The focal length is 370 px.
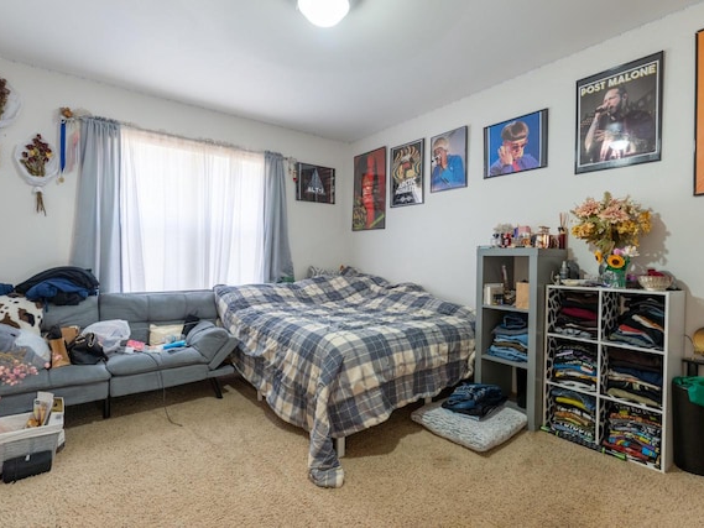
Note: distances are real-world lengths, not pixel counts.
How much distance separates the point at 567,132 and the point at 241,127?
3109 mm

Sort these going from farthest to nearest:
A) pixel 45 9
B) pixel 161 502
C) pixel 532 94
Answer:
1. pixel 532 94
2. pixel 45 9
3. pixel 161 502

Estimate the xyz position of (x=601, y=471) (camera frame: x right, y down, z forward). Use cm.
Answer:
(137, 113, 197)

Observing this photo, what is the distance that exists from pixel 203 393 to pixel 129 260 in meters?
1.40

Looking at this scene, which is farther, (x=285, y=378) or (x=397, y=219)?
(x=397, y=219)

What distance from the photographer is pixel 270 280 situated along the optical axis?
4150mm

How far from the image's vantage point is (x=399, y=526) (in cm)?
159

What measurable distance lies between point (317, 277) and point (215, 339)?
144cm

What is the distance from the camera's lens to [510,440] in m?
2.30

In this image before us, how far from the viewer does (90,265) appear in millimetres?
3189

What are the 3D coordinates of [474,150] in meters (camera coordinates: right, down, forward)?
(1.11, -1.03, 3.31)

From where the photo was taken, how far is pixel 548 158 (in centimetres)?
277

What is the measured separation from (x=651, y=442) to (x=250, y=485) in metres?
2.19

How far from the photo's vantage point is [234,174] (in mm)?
3967

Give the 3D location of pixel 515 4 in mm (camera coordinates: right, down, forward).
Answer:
(956, -1515, 2127)

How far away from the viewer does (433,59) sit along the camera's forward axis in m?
2.74

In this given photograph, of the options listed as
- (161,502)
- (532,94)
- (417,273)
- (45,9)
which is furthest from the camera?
(417,273)

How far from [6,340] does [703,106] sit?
14.3ft

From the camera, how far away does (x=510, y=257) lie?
2.98 metres

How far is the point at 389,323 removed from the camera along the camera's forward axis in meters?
2.72

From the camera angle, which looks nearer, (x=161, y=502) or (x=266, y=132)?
(x=161, y=502)

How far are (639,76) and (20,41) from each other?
419cm

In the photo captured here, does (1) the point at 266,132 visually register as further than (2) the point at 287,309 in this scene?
Yes
